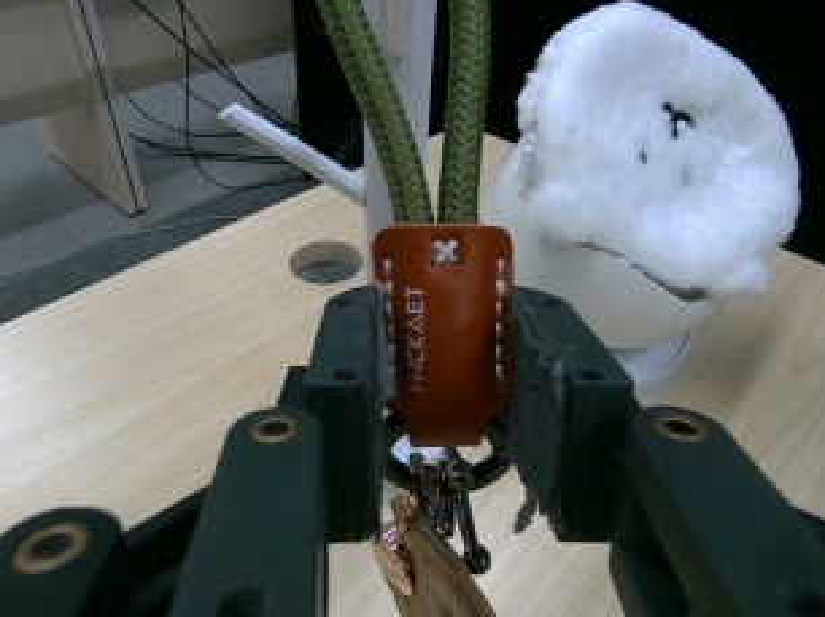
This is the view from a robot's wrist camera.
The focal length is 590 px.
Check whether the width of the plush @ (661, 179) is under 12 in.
yep
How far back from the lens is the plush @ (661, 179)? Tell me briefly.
In this image, the depth of the plush @ (661, 179) is roughly 269 mm.
